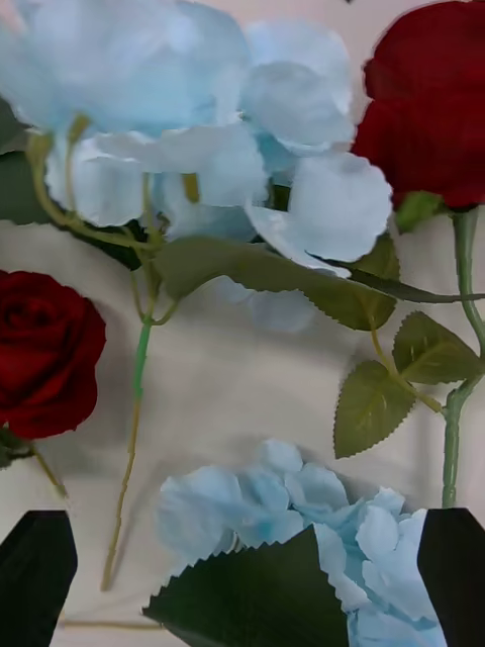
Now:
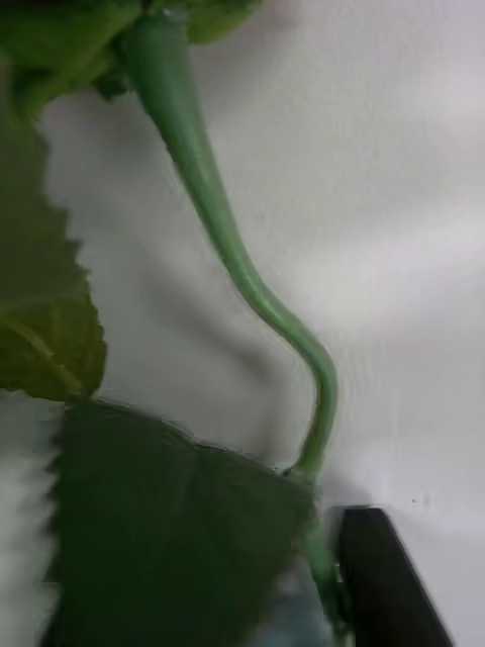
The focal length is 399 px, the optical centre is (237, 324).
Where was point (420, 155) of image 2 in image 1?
out of view
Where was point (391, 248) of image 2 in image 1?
out of view
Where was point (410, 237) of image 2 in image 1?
out of view
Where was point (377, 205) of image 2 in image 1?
out of view
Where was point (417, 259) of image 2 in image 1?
out of view
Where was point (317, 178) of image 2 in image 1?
out of view
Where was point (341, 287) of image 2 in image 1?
out of view
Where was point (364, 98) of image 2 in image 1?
out of view
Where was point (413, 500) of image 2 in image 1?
out of view
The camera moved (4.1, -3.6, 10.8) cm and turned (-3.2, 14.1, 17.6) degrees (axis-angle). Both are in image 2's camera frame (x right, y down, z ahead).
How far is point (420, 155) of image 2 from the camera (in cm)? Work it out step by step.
Match in image 1: out of view, so can't triangulate
Estimated depth ≈ 7.4 cm
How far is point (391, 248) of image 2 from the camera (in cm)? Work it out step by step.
Match in image 1: out of view, so can't triangulate
Estimated depth ≈ 7.8 cm
